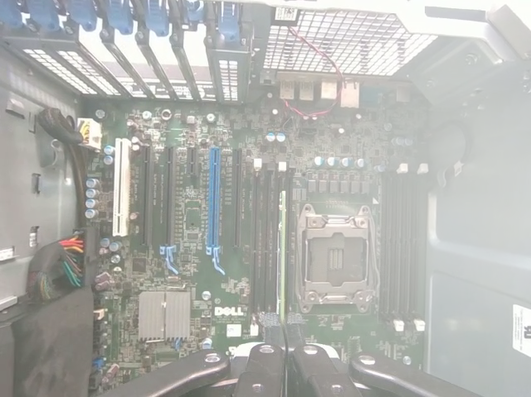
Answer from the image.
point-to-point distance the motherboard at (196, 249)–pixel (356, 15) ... 22.3 cm
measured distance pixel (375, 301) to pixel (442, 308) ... 5.7 cm
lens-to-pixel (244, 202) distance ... 30.5 cm
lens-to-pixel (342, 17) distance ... 19.5 cm
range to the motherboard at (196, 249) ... 30.2 cm
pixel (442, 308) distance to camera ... 29.6 cm
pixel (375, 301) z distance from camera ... 31.3 cm
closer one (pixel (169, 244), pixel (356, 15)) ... pixel (356, 15)
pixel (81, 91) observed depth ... 27.6 cm
